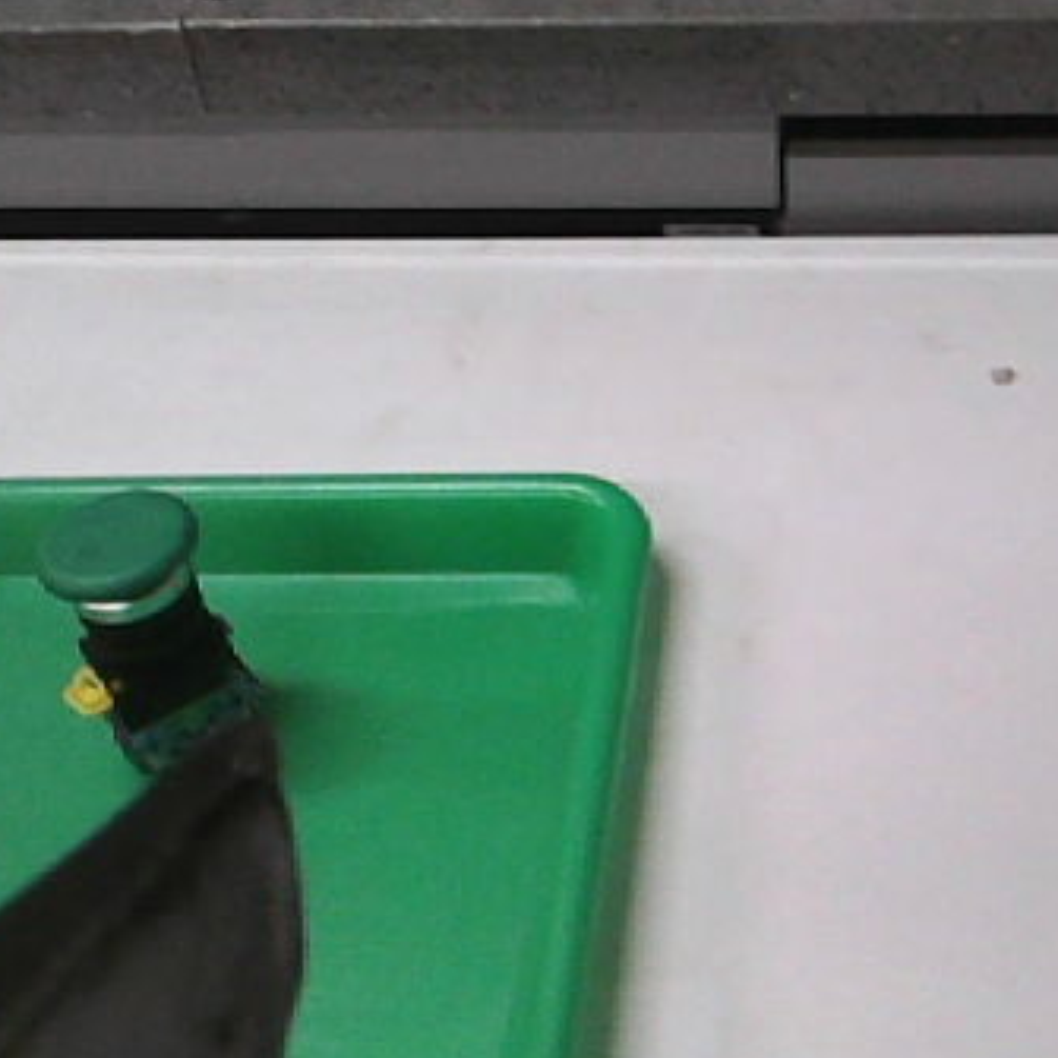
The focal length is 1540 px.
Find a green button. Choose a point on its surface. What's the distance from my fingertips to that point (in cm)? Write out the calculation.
Where the fingertips would meet: at (735, 822), depth ≈ 11.7 cm
Green button: at (105, 554), depth ≈ 38.3 cm
Ahead = object depth − fingertip depth = 38.3 − 11.7 = 26.6 cm
Right of the fingertips ≈ -15.3 cm
Down from the fingertips ≈ 0.5 cm
Total distance = √(ahead² + right² + down²) = √(26.6² + (-15.3)² + 0.5²) = 30.7 cm
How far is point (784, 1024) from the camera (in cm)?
35.8
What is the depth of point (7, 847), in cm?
41.1
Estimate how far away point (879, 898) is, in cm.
38.3
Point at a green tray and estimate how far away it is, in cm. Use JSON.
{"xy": [443, 626], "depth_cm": 46.5}
